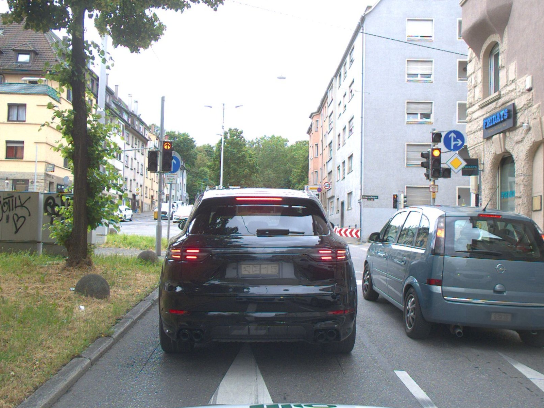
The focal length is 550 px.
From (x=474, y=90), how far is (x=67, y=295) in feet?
47.5

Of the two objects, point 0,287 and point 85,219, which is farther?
point 85,219

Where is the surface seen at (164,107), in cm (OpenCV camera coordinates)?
(-306, -260, 1549)

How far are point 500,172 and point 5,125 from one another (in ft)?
138

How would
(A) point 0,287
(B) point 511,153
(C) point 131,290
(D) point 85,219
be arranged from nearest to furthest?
(A) point 0,287 < (C) point 131,290 < (D) point 85,219 < (B) point 511,153

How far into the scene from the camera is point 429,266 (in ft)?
21.1

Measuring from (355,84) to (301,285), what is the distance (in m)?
37.6

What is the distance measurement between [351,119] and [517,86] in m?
27.6

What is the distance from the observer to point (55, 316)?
624 cm

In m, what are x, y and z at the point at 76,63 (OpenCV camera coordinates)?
(-3.41, -2.34, 9.51)

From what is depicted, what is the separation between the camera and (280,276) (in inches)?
193

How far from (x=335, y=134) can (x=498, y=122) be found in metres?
35.2

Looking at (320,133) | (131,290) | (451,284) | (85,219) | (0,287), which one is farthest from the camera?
(320,133)

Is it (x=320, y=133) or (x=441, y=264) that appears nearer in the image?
(x=441, y=264)

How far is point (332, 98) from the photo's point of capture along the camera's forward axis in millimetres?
53338

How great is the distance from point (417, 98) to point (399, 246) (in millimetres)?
30868

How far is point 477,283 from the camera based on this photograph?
6.18m

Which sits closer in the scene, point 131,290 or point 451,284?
point 451,284

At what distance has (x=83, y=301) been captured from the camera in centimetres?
727

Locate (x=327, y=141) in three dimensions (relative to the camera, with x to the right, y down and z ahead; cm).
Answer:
(583, -623, 5784)

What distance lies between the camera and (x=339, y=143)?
162ft

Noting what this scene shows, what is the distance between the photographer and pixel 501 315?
616cm

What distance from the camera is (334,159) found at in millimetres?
50502
